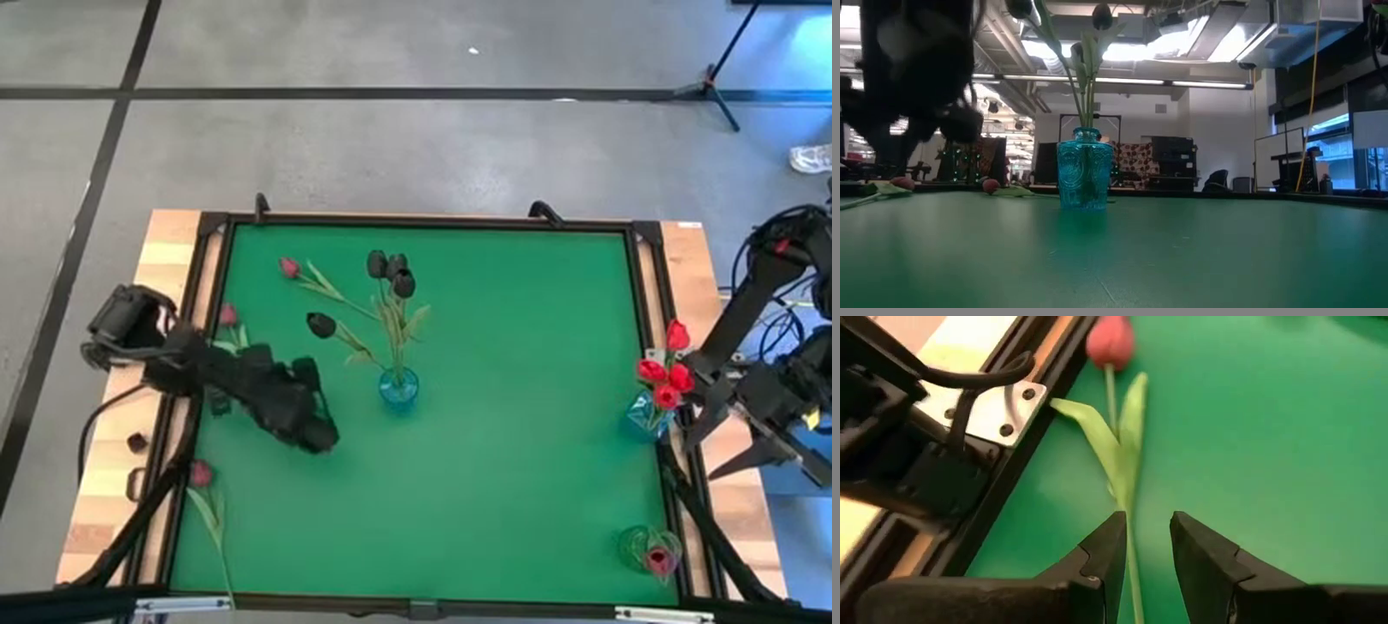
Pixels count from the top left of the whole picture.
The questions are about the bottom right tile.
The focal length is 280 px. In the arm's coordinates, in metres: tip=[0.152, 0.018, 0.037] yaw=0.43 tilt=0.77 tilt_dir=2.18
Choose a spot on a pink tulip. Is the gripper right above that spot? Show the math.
Pink tulip: pixel (1111, 340)
Where the gripper would land: (1152, 544)
Gap right in the picture ≈ -0.021 m
Gap up in the picture ≈ 0.148 m
Picture right, in the arm's axes = (cos(yaw), sin(yaw)) = (cos(0.43), sin(0.43)) = (0.909, 0.417)
Picture up, in the arm's axes = (-sin(yaw), cos(yaw)) = (-0.417, 0.909)
Move = gap right * picture right + gap up * picture up = -0.021 * (0.909, 0.417) + 0.148 * (-0.417, 0.909) = (-0.081, 0.126) m
Target = tip + move = (0.152, 0.018) + (-0.081, 0.126) = (0.071, 0.144) m
Distance to move = sqrt((-0.081)^2 + 0.126^2) = 0.150 m
Lined up (within 0.02 m)? 0.150 >= 0.02, so no
